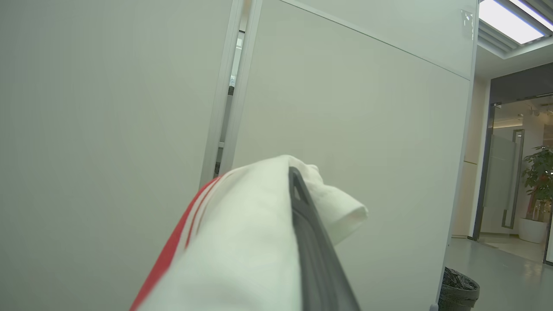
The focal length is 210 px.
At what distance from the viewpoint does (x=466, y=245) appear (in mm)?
2742

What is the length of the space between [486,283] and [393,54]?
2210 millimetres

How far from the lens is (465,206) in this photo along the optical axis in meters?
3.080

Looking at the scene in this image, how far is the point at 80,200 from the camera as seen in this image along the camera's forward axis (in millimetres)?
544

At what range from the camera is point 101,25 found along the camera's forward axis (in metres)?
0.544

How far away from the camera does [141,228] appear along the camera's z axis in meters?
0.587

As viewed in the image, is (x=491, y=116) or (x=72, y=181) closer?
(x=72, y=181)

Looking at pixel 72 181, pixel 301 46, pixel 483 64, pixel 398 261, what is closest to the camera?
pixel 72 181

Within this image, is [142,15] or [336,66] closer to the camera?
[142,15]

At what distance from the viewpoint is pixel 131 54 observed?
1.861 ft

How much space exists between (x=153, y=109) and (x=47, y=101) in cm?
25.5

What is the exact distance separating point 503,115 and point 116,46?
15.535ft

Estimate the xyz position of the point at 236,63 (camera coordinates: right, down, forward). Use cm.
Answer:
(-11.9, -28.1, 64.7)

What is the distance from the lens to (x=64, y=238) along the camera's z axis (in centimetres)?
53.4

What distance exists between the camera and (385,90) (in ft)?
2.575

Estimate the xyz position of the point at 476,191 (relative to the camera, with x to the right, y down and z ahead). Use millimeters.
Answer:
(3058, 559, 3103)

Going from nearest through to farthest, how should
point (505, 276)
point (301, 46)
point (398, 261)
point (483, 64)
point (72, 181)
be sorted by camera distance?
point (72, 181), point (301, 46), point (398, 261), point (505, 276), point (483, 64)

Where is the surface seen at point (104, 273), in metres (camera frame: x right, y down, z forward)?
(-0.470, 0.324, 0.561)

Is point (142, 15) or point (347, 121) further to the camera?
point (347, 121)

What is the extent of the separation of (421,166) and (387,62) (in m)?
0.431

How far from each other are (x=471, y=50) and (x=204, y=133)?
1.201 metres

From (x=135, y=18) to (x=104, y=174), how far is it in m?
0.436

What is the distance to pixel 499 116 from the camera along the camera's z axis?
3099 mm
